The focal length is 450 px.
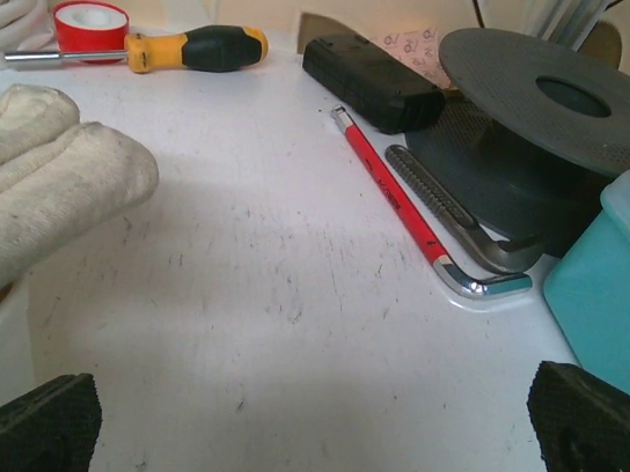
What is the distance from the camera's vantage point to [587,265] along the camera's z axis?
22.7cm

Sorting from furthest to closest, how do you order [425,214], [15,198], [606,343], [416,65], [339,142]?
[416,65] > [339,142] > [425,214] > [606,343] > [15,198]

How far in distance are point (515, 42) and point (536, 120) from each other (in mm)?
129

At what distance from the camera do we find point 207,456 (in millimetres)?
160

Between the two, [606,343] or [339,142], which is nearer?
[606,343]

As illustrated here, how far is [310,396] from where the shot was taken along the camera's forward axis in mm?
186

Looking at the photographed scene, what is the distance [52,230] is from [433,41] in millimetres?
413

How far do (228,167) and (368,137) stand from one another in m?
0.117

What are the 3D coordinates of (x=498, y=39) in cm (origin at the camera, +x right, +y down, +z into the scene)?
(14.3, -15.3, 35.2)

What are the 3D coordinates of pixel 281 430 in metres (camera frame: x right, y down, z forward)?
(-0.013, 0.075, 0.173)

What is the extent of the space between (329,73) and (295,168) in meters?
0.113

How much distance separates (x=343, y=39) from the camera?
386 mm

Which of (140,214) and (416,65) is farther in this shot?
(416,65)

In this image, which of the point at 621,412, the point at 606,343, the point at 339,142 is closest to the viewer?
the point at 621,412

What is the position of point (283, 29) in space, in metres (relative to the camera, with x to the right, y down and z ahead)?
(-0.030, -0.196, 0.424)

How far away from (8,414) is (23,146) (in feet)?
0.310

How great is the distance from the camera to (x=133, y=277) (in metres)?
0.203

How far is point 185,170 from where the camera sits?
26.3 cm

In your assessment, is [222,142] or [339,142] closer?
[222,142]

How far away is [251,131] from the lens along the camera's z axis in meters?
0.308

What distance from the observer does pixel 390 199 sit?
0.286 m

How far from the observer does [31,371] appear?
0.458 feet
